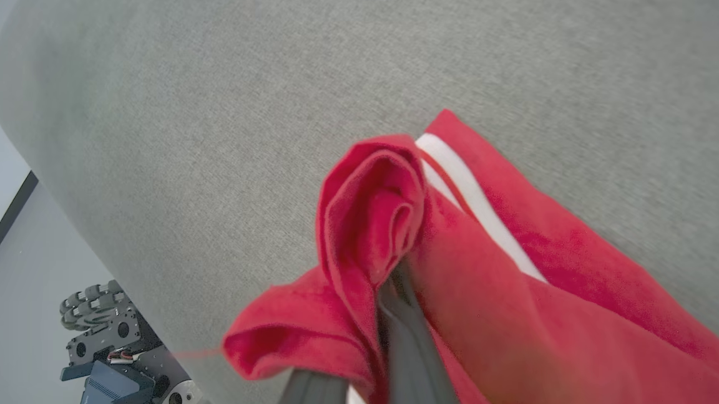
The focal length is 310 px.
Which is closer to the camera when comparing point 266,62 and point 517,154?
point 517,154

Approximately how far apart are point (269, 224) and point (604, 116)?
0.200 m

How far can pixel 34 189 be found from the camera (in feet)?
2.403

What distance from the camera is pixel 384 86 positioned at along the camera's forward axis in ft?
0.618

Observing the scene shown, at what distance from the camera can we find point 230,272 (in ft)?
0.689

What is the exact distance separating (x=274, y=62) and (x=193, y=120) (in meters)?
0.076

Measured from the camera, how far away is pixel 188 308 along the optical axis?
0.225 m

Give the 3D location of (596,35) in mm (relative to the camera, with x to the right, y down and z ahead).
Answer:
(132, -93, 165)

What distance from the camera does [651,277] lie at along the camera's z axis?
0.437 feet

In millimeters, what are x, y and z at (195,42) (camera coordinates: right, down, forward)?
(-128, -125, 238)

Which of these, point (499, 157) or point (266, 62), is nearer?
point (499, 157)

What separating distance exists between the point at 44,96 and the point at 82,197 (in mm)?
134

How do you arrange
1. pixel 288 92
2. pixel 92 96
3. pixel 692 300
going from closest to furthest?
pixel 692 300, pixel 288 92, pixel 92 96

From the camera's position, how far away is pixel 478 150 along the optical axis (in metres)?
0.165

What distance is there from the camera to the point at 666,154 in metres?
0.147

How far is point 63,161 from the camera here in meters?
0.291

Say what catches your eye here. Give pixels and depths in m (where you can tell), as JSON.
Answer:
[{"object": "worktop", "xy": [213, 106], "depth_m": 0.224}, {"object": "garment", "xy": [525, 331]}]

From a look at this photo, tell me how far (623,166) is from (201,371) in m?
0.293
